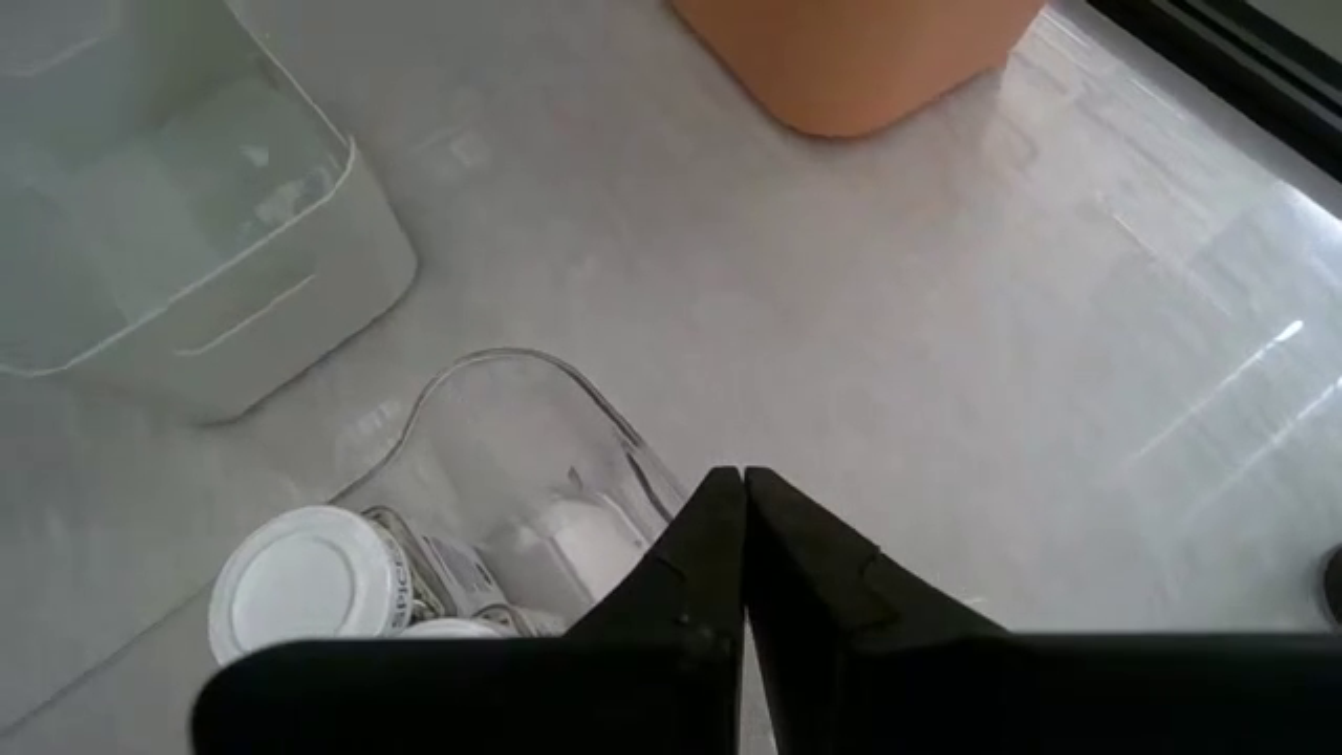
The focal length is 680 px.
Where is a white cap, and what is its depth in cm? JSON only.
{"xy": [315, 577], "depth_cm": 16.4}
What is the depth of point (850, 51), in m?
0.278
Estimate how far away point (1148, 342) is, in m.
0.304
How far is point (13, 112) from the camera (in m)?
0.332
